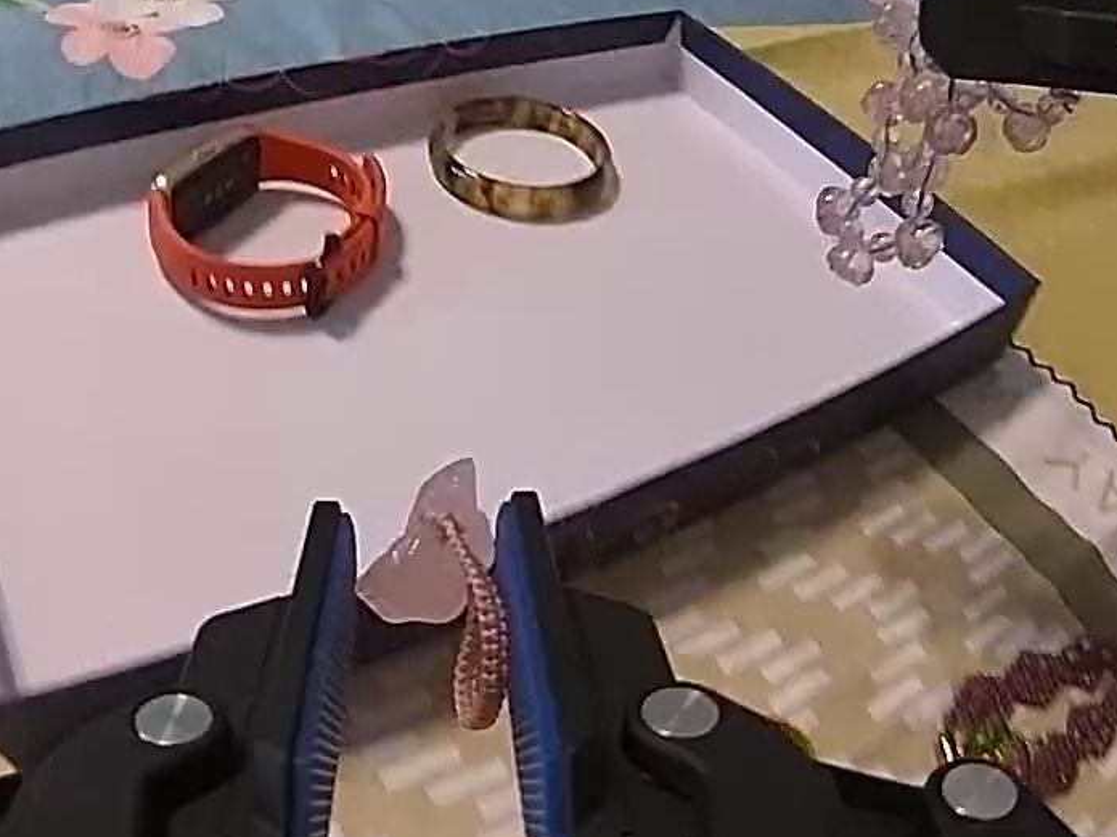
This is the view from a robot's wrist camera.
Does the orange watch measure wider than 2.7 centimetres? (yes/no) Answer: yes
Which horizontal direction should the orange watch be moved so that it is in the centre of the image, not off to one side? Answer: right
